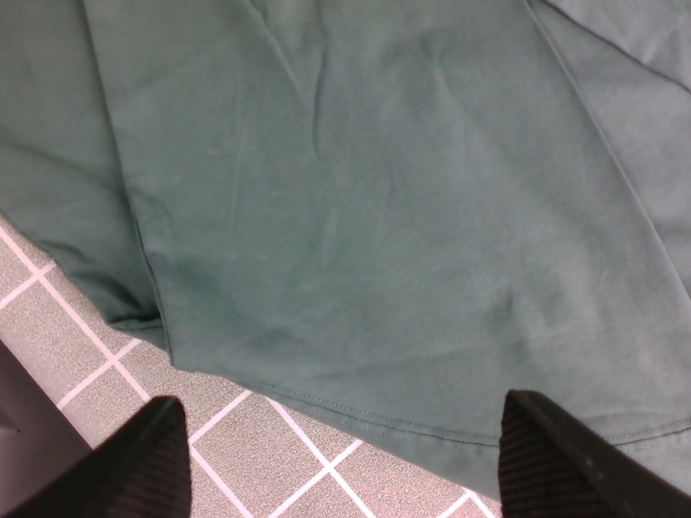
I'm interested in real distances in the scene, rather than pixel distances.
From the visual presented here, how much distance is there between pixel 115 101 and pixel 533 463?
23.5 cm

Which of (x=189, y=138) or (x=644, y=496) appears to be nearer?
(x=644, y=496)

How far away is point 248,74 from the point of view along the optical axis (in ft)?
0.908

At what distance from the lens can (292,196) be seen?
0.278 m

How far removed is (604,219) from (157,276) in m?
0.188

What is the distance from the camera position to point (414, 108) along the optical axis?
0.916 ft

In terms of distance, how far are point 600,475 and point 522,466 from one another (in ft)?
0.074

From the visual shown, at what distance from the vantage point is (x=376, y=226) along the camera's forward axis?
0.280 metres

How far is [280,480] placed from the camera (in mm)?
284

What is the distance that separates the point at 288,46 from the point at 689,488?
25.6 cm

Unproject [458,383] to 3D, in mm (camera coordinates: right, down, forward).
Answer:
(49, 54, 282)

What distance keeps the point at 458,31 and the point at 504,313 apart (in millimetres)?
121

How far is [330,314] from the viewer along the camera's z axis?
280 mm

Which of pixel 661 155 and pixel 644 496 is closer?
pixel 644 496

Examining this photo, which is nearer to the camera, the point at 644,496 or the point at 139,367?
the point at 644,496

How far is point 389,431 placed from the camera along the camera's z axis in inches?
11.09

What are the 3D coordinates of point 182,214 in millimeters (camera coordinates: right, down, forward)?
(-69, -19, 275)

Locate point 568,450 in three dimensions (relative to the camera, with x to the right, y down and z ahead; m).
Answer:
(0.031, 0.027, 0.092)

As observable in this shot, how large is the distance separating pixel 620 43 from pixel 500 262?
0.346ft

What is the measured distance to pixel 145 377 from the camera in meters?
0.282

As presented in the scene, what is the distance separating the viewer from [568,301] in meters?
0.284
